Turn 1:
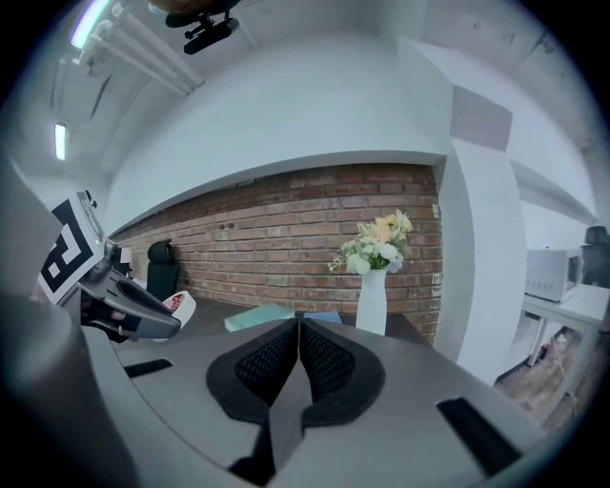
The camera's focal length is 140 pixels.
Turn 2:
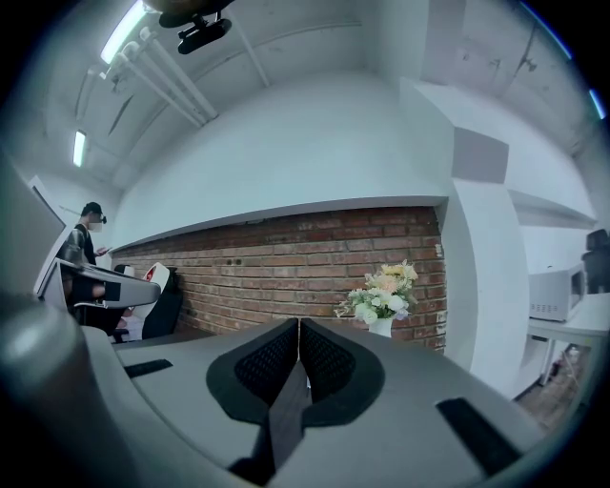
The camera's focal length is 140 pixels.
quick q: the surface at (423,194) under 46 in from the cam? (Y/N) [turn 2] Y
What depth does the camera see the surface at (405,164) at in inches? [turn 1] 21.5 in
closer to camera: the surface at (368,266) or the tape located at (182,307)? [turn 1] The tape located at (182,307)
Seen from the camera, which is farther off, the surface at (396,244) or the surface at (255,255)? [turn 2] The surface at (255,255)
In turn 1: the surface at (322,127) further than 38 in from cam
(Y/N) N
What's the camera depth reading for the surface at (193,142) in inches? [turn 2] 43.4 in
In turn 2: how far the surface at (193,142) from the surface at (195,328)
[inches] 68.2 in
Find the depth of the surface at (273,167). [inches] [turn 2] 27.3 in
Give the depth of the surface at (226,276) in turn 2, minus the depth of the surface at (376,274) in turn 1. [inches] 16.3 in
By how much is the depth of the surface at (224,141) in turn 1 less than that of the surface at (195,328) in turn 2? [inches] 4.7 in
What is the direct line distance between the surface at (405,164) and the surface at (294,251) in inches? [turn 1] 27.0 in
